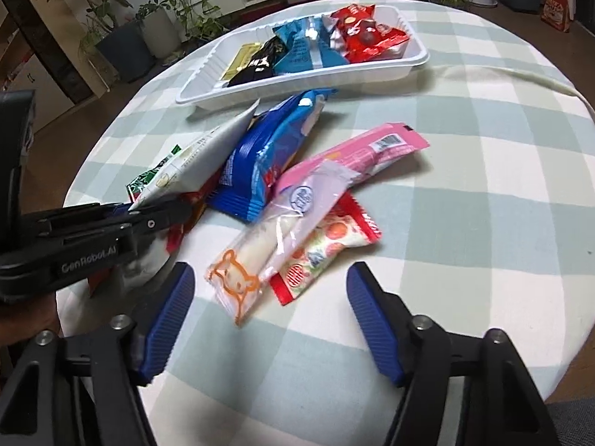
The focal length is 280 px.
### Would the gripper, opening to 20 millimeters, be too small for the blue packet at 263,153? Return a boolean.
true

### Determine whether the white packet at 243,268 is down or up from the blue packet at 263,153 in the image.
down

